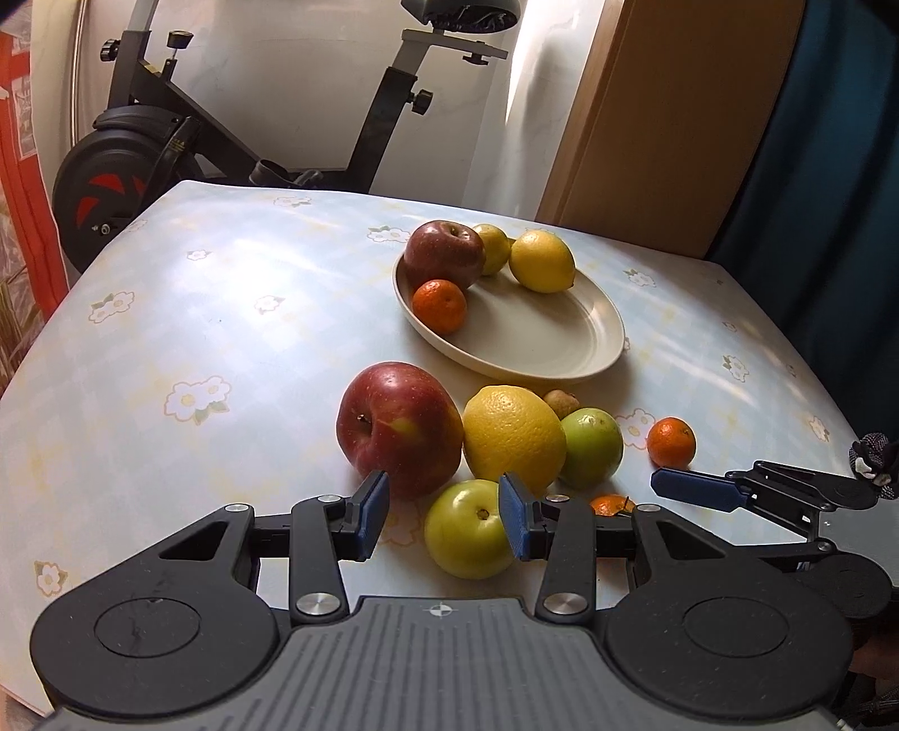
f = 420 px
**Question:** How much distance lies between the big red apple near x=395, y=431 and the cream plate near x=562, y=348, point to point?
**Answer:** 19.4 cm

**Question:** What distance is the tangerine near x=440, y=304 from the camera at?
**Answer:** 29.0 cm

**Question:** The cream plate near x=562, y=348 vs the big red apple near x=395, y=431, which is nearer the lens?
**Answer:** the big red apple

**Question:** What does the tangerine near x=440, y=304 measure across?
**Answer:** 4.2 cm

**Question:** Which one is farther, camera-wise: the large yellow citrus near x=512, y=438 or the wooden door near x=663, y=113?
**Answer:** the wooden door

